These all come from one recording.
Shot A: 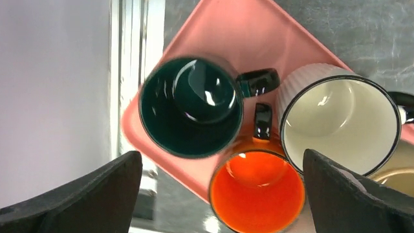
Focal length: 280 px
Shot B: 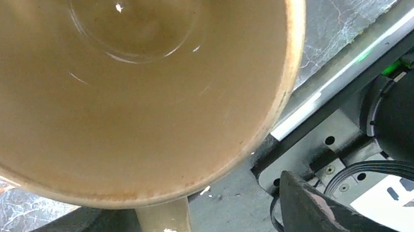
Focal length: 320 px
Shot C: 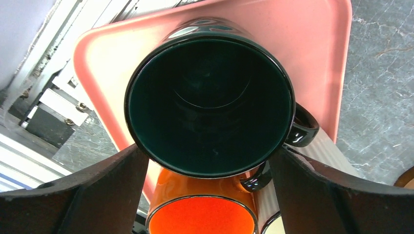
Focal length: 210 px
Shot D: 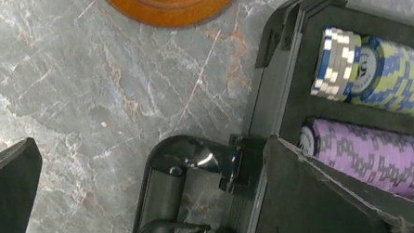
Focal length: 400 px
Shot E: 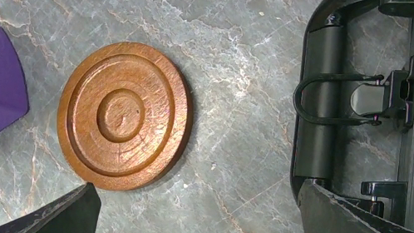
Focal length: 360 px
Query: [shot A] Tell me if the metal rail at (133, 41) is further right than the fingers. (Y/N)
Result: N
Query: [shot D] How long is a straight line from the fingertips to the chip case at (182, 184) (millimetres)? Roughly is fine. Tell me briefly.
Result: Approximately 108 mm.
